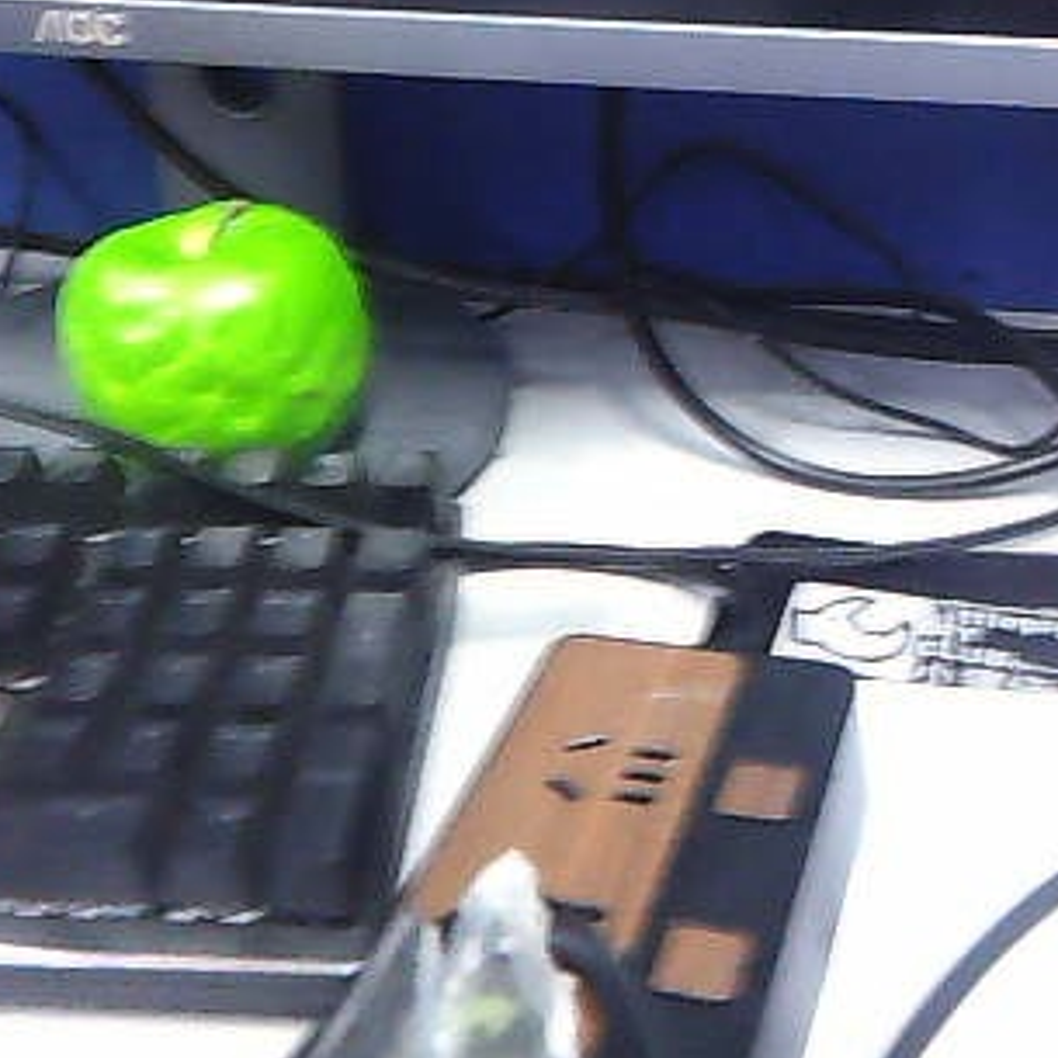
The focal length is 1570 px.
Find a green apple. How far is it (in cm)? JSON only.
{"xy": [216, 317], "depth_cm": 39.7}
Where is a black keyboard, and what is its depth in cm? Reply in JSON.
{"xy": [133, 782], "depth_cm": 30.1}
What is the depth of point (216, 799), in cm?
29.6
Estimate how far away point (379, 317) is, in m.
0.536
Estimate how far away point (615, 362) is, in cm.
53.2
